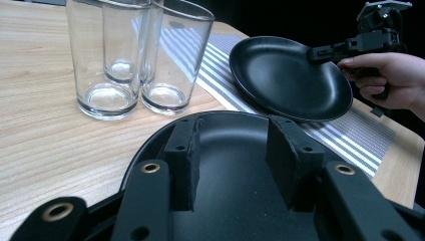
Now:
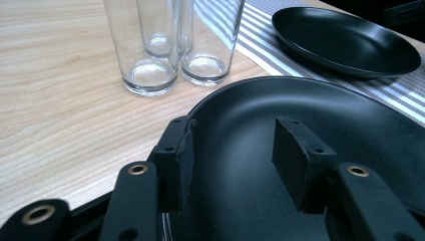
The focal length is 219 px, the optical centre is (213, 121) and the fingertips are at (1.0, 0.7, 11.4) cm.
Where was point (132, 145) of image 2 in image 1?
[81, 170]
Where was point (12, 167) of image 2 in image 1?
out of view
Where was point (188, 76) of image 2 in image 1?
[148, 104]
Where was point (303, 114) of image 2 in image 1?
[254, 148]
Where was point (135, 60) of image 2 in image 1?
[94, 83]
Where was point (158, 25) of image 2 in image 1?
[123, 51]
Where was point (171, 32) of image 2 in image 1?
[136, 60]
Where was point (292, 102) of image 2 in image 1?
[245, 136]
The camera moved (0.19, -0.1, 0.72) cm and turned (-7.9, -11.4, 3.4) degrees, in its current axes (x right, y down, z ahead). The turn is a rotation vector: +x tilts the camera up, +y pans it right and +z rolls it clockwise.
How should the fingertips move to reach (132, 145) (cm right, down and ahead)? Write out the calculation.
In image 1: (81, 170)
Lens distortion: small
With the camera's turn undone = (81, 170) rotated by (7.9, 11.4, -3.4) degrees = (139, 142)
Shift in x = 139 - 132 = 7 px, too small to triangulate
Estimated depth ~ 17.8 cm
Right of the camera = (x - centre x) * depth / focal length = (132 - 213) * 17.8 / 219 = -6.6 cm
Down from the camera = (y - centre y) * depth / focal length = (145 - 121) * 17.8 / 219 = 2.0 cm
Offset = (right, down, depth) - fingertips = (-6.6, 2.0, 17.8) - (1.0, 0.7, 11.4) = (-7.6, 1.3, 6.4) cm
Between the fingers? no
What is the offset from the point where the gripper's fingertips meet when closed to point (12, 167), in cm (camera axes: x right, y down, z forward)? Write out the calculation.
In image 1: out of view, so can't triangulate
Estimated depth ~ 15.3 cm
Right of the camera ~ -14.2 cm
Down from the camera ~ 3.2 cm
Offset = (right, down, depth) - fingertips = (-14.2, 3.2, 15.3) - (1.0, 0.7, 11.4) = (-15.2, 2.5, 3.9) cm
Between the fingers? no
